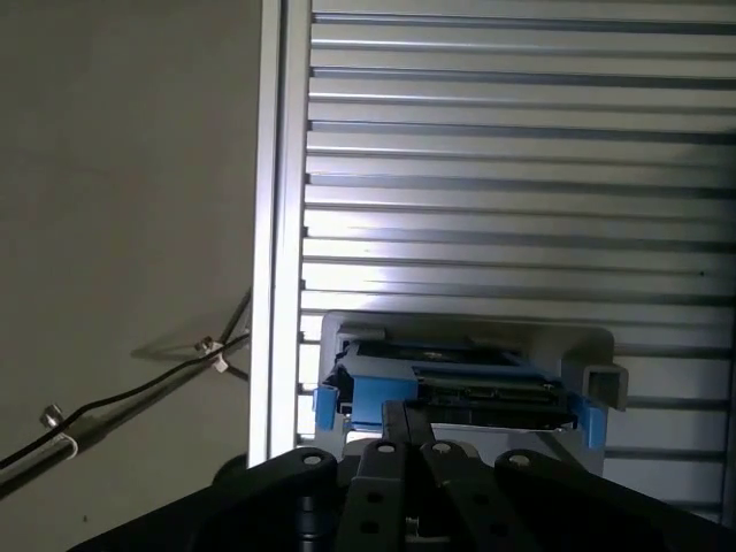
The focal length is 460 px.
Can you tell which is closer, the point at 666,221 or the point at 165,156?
the point at 666,221

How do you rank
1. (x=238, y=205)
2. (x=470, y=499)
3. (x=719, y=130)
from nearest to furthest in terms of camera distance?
1. (x=470, y=499)
2. (x=719, y=130)
3. (x=238, y=205)

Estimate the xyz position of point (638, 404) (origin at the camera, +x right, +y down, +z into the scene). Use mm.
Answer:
(205, 92, 341)

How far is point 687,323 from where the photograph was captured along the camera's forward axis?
33.7 cm

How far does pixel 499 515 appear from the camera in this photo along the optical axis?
77 mm

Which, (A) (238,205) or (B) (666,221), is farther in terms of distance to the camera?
(A) (238,205)

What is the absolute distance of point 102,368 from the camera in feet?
3.936

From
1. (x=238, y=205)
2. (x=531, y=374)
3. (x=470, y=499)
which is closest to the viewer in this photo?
(x=470, y=499)

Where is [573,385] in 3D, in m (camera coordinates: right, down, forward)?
(0.141, 0.071, 0.311)

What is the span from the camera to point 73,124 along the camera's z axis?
118.6 cm

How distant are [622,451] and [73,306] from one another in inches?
51.13

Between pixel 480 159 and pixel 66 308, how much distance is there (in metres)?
1.245

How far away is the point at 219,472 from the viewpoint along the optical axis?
1.203m

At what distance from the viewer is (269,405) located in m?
0.350

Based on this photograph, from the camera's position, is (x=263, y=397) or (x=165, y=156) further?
(x=165, y=156)

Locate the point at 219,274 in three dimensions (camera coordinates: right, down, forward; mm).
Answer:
(-383, -21, 1178)

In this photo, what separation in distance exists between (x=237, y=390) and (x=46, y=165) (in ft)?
2.565

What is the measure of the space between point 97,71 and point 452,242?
125.2 centimetres

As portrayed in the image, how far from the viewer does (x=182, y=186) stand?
1.175 m

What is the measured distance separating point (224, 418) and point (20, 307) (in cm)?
62.4

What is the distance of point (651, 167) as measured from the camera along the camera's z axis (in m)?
0.332

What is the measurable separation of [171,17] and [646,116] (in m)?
1.228

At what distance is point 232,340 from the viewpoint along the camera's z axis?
1152 millimetres
